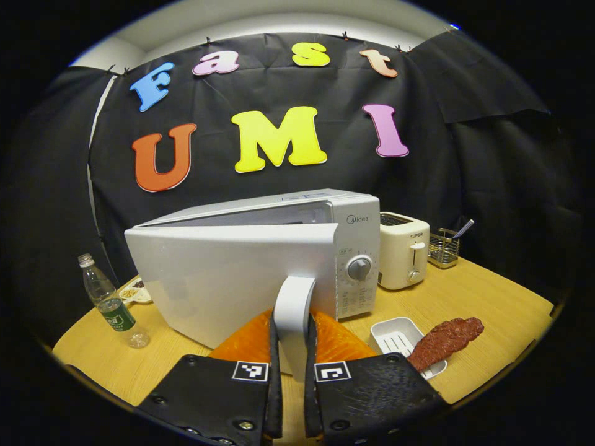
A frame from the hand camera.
**For this image, determine the depth of the point at x=349, y=347. Measure in cm. Reply in plain English.**
From where the picture was taken, the point at x=349, y=347 is about 8.0 cm away.

**How much farther from the viewer is the point at x=281, y=156 than the cream toaster located at x=404, y=251, in cm? Reply in plain English.**
The point at x=281, y=156 sits deeper in the scene than the cream toaster located at x=404, y=251, by 32.8 cm.

**dist the small dish located at x=136, y=292 to the cream toaster located at x=404, y=251, in cm? Reply in plain English.**
In the real scene, the small dish located at x=136, y=292 and the cream toaster located at x=404, y=251 are separated by 71.1 cm, point to point.

**Depth-wise, which is further back, the point at x=181, y=150 or the small dish located at x=136, y=292? Reply in plain English.**
Given the point at x=181, y=150 and the small dish located at x=136, y=292, the farther one from the lens is the point at x=181, y=150.

**For this image, determine the depth of the small white tray located at x=395, y=337. Measure in cm. Reply in plain English.**
The small white tray located at x=395, y=337 is at a depth of 23.4 cm.

**Report the depth value at the point at x=324, y=237. Measure in cm. Reply in plain English.**
In this image, the depth of the point at x=324, y=237 is roughly 12.2 cm.

